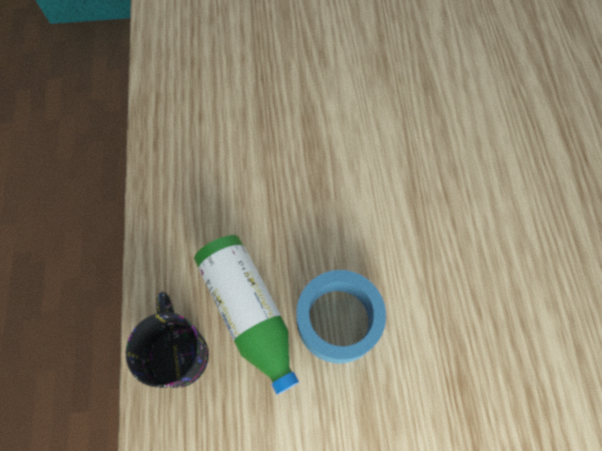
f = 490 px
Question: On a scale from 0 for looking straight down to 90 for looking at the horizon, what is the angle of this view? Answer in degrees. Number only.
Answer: 21

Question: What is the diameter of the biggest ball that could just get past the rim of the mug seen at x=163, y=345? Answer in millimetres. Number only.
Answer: 75

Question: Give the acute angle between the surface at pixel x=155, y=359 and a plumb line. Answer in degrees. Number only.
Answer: 90

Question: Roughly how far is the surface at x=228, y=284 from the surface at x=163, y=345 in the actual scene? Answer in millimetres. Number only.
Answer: 119

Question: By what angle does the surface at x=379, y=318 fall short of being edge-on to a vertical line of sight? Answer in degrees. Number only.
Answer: 89

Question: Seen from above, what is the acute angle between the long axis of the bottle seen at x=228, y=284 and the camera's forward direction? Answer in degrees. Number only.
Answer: 30

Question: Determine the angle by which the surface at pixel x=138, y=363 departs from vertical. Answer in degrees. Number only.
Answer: 2

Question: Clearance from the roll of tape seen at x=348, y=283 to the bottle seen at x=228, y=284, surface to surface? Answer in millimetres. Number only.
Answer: 12

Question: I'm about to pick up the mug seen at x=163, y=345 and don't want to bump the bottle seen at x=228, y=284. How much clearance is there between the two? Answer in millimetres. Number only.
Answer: 30

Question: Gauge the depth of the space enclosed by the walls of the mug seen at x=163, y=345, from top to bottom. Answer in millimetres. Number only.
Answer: 75

